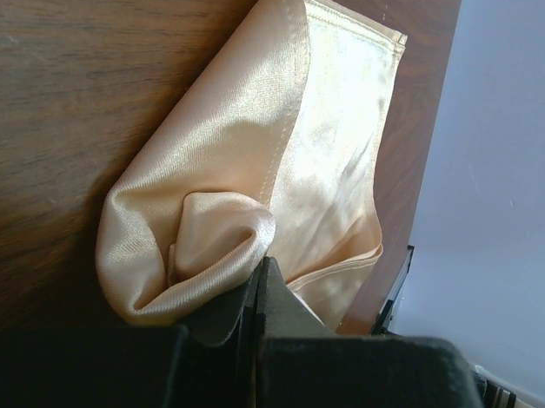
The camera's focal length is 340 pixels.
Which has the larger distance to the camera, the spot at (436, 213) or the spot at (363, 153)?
spot at (436, 213)
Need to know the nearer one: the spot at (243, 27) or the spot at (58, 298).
spot at (58, 298)
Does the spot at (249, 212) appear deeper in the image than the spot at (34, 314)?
Yes.
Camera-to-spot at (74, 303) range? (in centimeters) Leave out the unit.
8.8
